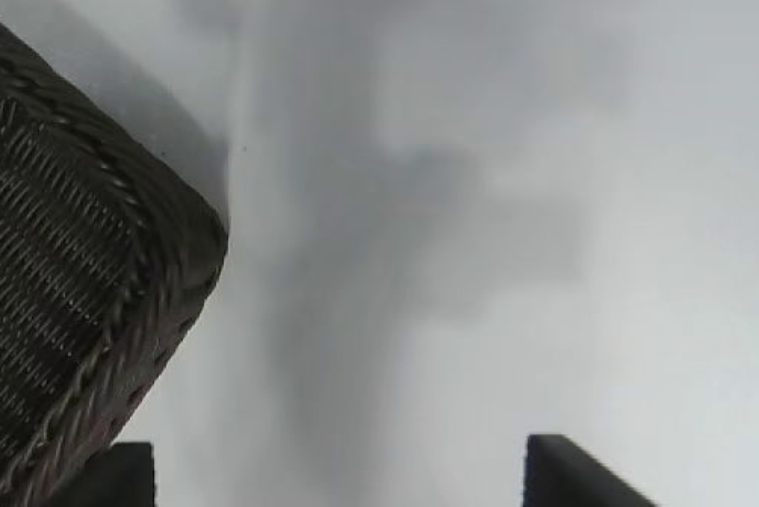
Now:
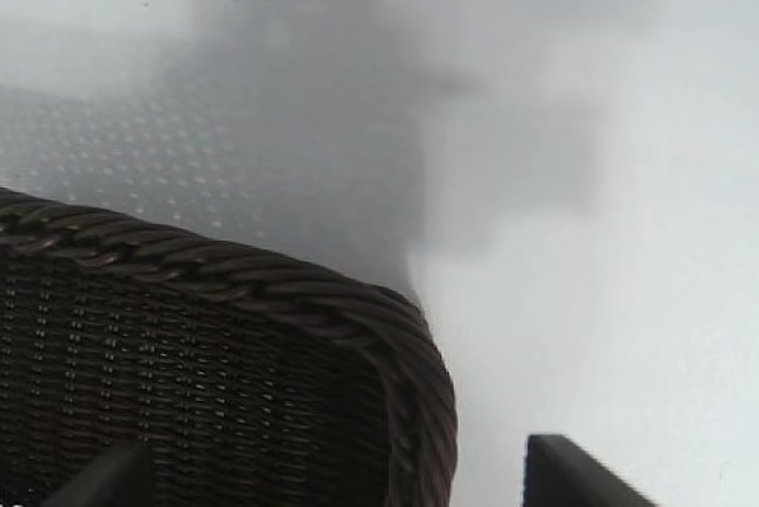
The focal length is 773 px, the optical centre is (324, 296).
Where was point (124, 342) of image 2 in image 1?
hidden
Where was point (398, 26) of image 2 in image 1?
[385, 177]
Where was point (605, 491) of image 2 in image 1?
on the gripper
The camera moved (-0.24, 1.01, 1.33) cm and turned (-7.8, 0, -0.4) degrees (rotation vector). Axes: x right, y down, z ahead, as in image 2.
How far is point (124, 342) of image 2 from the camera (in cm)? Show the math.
In image 1: hidden, so can't triangulate
Estimated depth ≈ 32.1 cm
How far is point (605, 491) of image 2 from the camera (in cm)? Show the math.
In image 1: it moves with the camera, so can't triangulate
Estimated depth ≈ 9.8 cm
